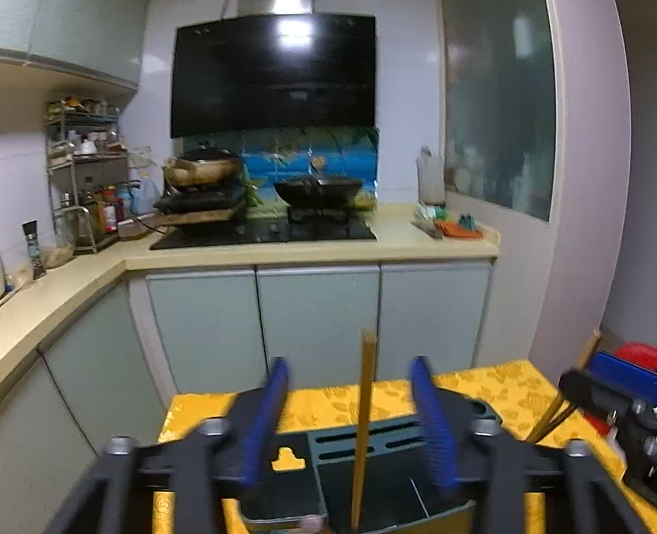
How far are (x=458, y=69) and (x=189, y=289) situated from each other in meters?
1.324

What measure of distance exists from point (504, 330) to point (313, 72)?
1173 mm

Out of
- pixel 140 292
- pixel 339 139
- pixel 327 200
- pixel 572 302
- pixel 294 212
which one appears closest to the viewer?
pixel 572 302

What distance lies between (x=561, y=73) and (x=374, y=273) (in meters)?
0.781

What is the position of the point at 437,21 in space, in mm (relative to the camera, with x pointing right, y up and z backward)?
(496, 1186, -1160)

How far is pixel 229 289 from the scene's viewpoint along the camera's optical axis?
935 mm

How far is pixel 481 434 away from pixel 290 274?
88.2 centimetres

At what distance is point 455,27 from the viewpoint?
1.046 metres

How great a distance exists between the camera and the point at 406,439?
21.3cm

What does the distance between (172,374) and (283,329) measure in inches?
18.43

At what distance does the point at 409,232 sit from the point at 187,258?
735mm

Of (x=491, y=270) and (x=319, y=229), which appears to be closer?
(x=491, y=270)

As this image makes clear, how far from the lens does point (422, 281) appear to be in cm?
97.2

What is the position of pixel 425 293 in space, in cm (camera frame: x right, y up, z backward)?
(30.3, -8.3, -98.7)

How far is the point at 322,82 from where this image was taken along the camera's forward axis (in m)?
1.145

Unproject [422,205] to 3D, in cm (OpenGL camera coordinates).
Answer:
(41.0, 27.3, -137.9)

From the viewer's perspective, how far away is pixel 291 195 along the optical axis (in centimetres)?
107.4

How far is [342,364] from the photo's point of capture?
1051mm

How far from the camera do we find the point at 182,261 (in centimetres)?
89.6

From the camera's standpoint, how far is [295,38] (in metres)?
1.068

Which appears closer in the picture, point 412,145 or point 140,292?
point 140,292

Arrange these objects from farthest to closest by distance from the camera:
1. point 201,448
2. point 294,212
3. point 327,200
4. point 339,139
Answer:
point 339,139, point 294,212, point 327,200, point 201,448
